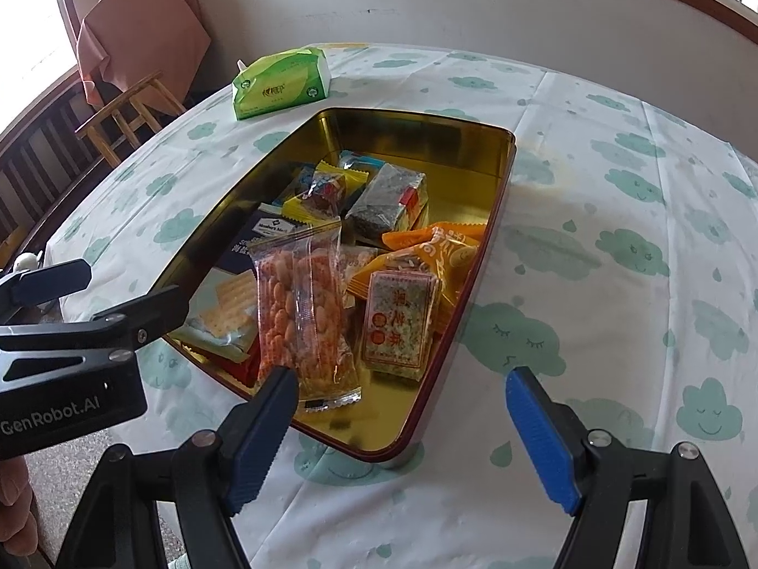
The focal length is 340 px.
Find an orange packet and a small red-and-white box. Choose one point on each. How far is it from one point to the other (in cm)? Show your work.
Orange packet: pixel (440, 255), depth: about 18.2 cm
Small red-and-white box: pixel (402, 321), depth: about 16.2 cm
Difference across the image: about 3.9 cm
Depth difference = 18.2 - 16.2 = 2.0 cm
Distance = sqrt(difference across the image^2 + depth difference^2) = sqrt(3.9^2 + 2.0^2) = 4.4 cm
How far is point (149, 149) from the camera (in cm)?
41.8
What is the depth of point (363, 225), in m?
0.217
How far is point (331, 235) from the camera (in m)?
0.188
